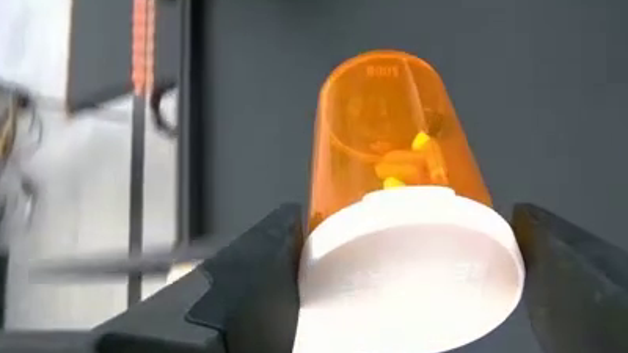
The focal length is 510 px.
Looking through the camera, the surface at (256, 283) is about 7.5 cm away.
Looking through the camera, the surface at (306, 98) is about 49.9 cm away.
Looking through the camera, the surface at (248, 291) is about 7.2 cm away.
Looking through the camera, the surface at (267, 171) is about 51.4 cm away.
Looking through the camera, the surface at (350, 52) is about 47.7 cm away.
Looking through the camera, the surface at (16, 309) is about 224.7 cm away.
